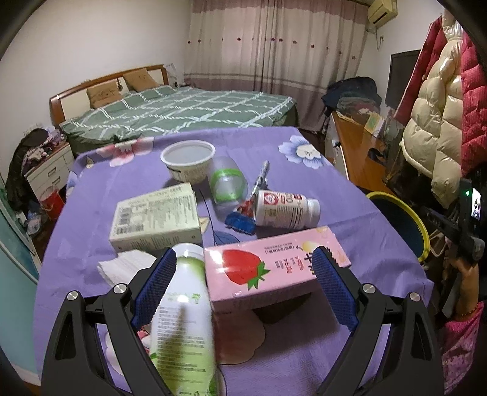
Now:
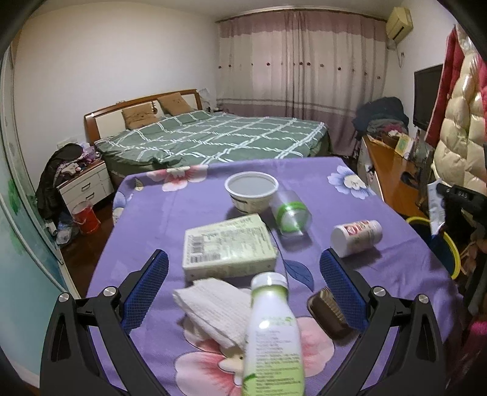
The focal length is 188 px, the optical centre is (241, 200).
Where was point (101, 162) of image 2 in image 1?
[65, 145]
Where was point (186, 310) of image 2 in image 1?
[108, 282]
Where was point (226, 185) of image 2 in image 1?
[162, 155]
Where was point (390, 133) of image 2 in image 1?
[360, 111]
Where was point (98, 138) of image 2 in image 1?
[63, 120]
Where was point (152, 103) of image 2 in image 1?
[118, 80]
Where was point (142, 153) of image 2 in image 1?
[104, 131]
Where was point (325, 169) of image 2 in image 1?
[277, 138]
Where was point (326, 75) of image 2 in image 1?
[298, 52]
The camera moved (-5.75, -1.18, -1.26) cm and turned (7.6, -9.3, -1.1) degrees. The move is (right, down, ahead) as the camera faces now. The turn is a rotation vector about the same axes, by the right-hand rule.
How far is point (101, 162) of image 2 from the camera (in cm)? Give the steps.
Match in image 1: (65, 145)
Lens distortion: too large to triangulate
Estimated depth ≈ 145.6 cm
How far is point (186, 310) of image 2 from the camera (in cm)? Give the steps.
Match in image 1: (108, 282)
Lens distortion: too large to triangulate
Estimated depth ≈ 16.5 cm
